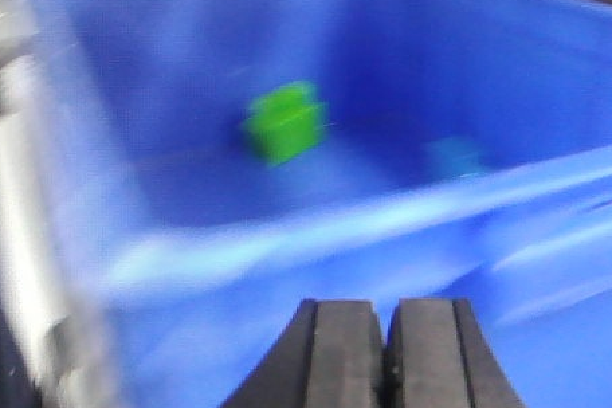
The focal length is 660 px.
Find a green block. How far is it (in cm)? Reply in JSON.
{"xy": [285, 121], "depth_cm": 56.9}
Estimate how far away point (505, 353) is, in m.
0.254
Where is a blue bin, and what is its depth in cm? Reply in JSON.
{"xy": [403, 218], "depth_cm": 21.3}
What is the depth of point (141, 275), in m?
0.185
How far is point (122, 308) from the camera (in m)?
0.188
